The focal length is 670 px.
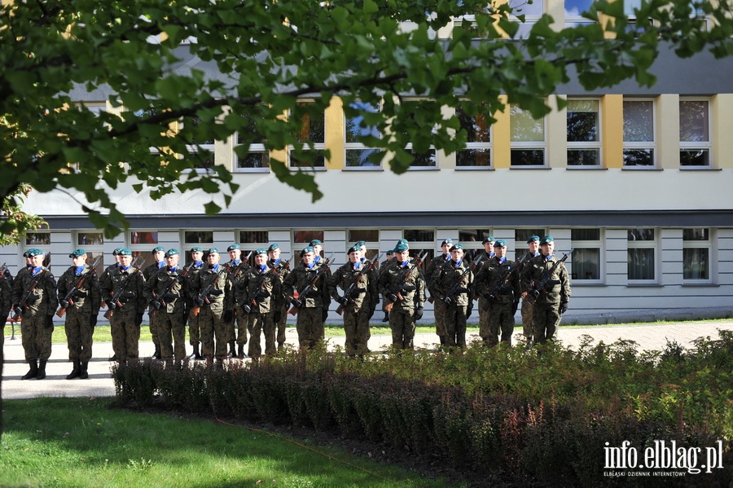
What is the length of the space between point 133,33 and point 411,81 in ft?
4.58

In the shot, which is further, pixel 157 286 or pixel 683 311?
pixel 683 311

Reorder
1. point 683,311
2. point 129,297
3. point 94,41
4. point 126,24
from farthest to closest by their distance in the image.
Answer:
point 683,311
point 129,297
point 126,24
point 94,41

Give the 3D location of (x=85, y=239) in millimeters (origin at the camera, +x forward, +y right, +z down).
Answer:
(20000, -8367, -121)

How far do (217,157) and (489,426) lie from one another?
15685mm

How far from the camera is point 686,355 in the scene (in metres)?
7.21

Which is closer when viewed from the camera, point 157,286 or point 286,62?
point 286,62

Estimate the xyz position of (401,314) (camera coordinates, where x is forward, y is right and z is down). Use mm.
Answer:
(11352, 584, 1196)

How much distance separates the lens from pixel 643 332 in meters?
15.4

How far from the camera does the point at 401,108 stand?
287cm

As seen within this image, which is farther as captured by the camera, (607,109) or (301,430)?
(607,109)

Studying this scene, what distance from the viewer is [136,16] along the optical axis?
3854mm

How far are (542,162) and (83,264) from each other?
1302 cm

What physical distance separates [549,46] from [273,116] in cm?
113

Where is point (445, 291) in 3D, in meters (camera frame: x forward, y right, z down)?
(11.94, 1.39, 0.84)

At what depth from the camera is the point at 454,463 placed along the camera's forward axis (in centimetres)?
528

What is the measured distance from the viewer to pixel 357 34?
280 cm

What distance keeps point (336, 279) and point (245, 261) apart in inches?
89.8

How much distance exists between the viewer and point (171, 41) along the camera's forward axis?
295 centimetres

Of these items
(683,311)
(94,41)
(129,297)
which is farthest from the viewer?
(683,311)

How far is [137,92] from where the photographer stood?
8.67 feet

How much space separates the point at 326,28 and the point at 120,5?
75.8 inches

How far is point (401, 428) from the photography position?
563 cm
